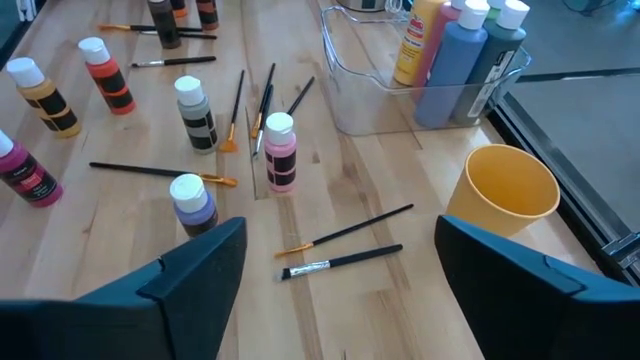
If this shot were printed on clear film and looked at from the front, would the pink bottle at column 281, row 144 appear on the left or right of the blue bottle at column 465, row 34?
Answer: left
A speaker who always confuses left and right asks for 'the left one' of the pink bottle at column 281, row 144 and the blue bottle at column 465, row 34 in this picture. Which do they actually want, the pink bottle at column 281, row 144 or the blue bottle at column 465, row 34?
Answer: the blue bottle
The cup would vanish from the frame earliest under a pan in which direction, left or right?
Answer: left
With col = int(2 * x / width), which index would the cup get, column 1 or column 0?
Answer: column 1
